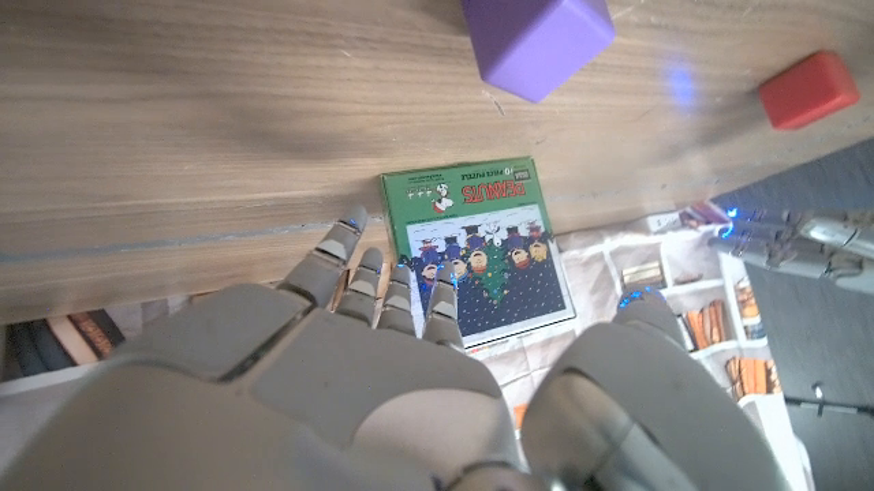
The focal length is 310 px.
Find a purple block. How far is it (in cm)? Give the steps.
Position in the image: (538, 38)
Opposite edges: (474, 51), (600, 51)
Apparent size = 600 - 474 = 126 px
Actual size ~ 5.0 cm
Depth = focal length * actual size / apparent size = 310 * 5.0 / 126 = 12.3 cm
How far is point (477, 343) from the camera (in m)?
0.26
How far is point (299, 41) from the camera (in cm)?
13.8
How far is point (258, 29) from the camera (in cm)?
12.8
